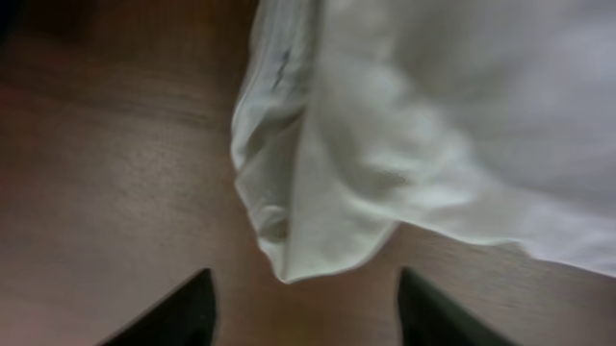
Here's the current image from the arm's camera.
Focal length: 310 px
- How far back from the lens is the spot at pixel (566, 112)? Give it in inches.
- The depth is 4.4 inches.
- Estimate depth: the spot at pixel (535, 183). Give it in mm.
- About 129 millimetres from the camera.
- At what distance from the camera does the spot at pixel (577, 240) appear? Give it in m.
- Approximately 0.140 metres.
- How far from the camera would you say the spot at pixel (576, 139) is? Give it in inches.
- Approximately 4.6 inches.
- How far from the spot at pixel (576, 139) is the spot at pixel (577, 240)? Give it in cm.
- I'd say 5.3 centimetres.
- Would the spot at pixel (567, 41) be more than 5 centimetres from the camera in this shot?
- yep
